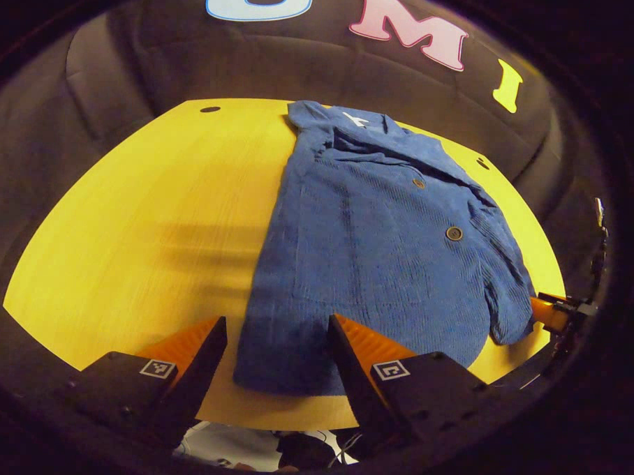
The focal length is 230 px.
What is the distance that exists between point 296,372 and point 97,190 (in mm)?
375

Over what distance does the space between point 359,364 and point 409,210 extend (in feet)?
0.733

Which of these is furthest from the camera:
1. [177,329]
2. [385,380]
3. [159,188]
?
[159,188]

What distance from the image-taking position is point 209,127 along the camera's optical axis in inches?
13.81

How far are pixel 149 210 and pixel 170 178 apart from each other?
6.9 cm

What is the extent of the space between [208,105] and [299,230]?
0.550 metres

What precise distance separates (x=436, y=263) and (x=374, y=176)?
152mm

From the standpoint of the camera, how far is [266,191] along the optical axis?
0.244 m

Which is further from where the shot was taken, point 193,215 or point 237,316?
point 193,215

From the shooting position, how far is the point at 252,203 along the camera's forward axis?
22.8cm

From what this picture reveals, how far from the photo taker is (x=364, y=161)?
0.321 meters

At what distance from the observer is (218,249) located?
0.184 metres

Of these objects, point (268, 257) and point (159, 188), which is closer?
point (268, 257)

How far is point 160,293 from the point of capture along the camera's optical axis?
144 mm

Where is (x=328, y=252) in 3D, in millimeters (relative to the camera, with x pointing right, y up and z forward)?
(11, -15, 200)

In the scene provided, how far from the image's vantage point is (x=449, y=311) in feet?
0.573

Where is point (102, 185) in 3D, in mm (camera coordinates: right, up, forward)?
(-320, 97, 212)

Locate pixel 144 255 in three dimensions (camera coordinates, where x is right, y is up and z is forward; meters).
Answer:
(-0.160, -0.019, 0.162)

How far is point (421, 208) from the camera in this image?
0.262 metres

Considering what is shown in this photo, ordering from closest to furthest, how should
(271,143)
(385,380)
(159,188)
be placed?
(385,380) → (159,188) → (271,143)

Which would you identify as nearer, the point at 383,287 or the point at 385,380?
the point at 385,380

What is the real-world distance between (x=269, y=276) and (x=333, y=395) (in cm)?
11.8

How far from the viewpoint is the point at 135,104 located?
43.3 centimetres
